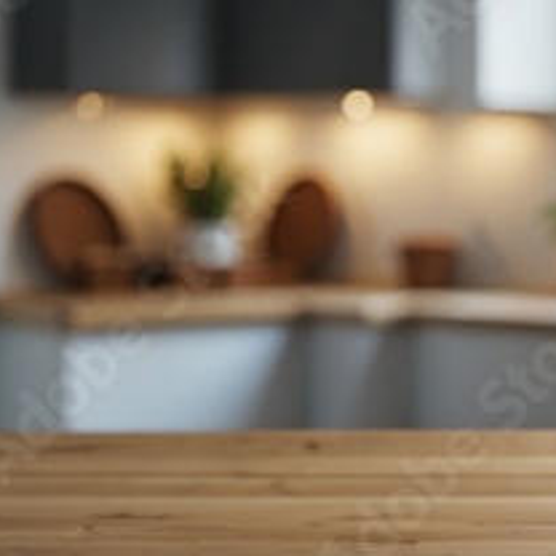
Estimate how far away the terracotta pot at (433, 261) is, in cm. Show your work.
Edge pixels: (399, 251), (458, 251)
Real span ≈ 17.3 cm
Apparent span = 458 - 399 = 59 px
Focal length ≈ 1700 px
Depth = focal length × real span / apparent span = 1700 × 17.3 / 59 = 498.5 cm
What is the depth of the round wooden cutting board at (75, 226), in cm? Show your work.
Edge pixels: (30, 198), (100, 268)
Real span ≈ 27.7 cm
Apparent span = √((100 - 30)² + (268 - 198)²) = 99 px
Depth = focal length × real span / apparent span = 1700 × 27.7 / 99 = 475.7 cm
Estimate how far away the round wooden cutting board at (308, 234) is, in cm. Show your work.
Edge pixels: (326, 188), (287, 270)
Real span ≈ 28.1 cm
Apparent span = √((326 - 287)² + (270 - 188)²) = 91 px
Depth = focal length × real span / apparent span = 1700 × 28.1 / 91 = 524.9 cm
